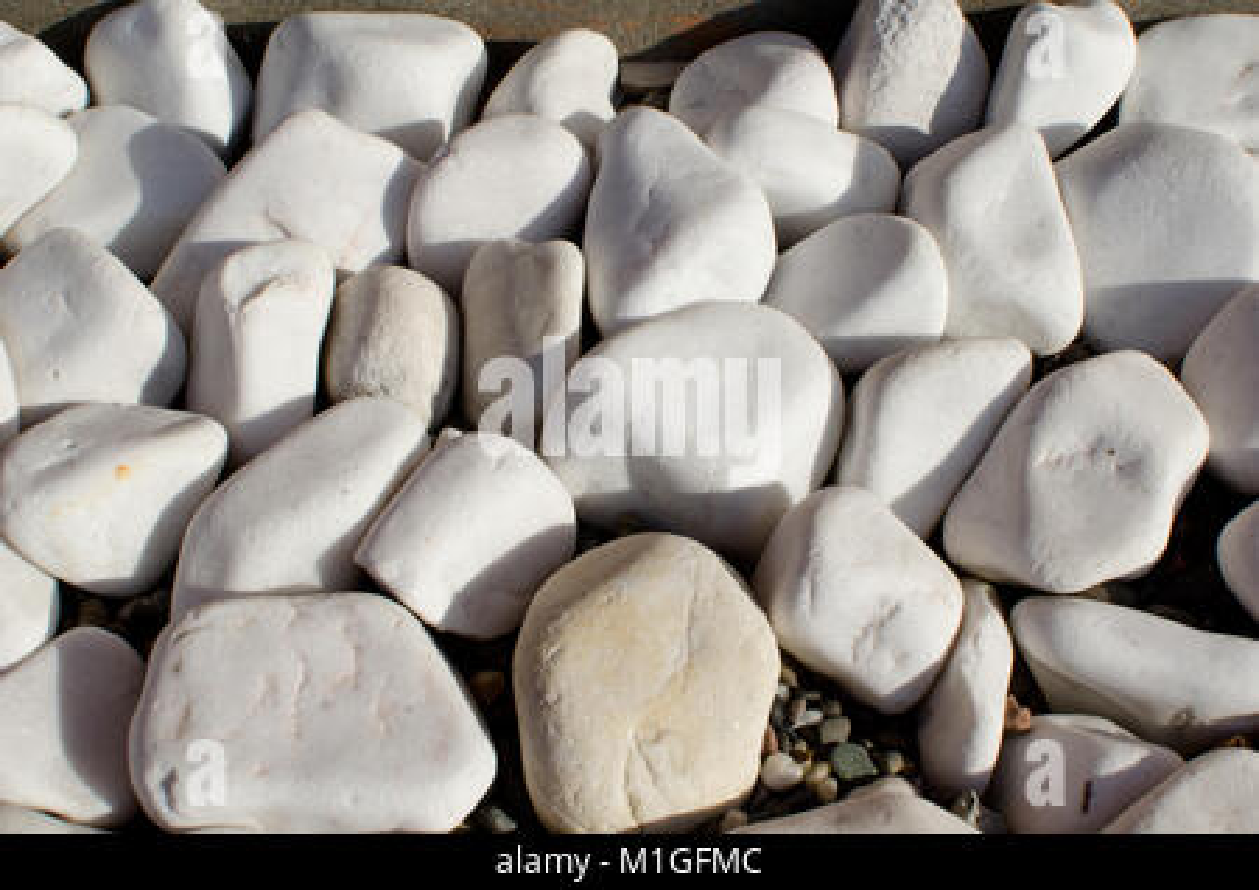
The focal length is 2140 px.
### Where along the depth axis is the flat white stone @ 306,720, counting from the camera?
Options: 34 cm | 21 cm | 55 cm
55 cm

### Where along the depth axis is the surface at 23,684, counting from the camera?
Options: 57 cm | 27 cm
57 cm

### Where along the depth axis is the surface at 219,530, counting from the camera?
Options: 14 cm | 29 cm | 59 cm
59 cm

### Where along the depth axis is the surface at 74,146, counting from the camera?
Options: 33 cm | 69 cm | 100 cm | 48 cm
69 cm

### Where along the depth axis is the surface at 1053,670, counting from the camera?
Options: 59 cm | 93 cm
59 cm

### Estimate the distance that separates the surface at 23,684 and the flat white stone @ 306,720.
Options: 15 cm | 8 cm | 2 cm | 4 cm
8 cm

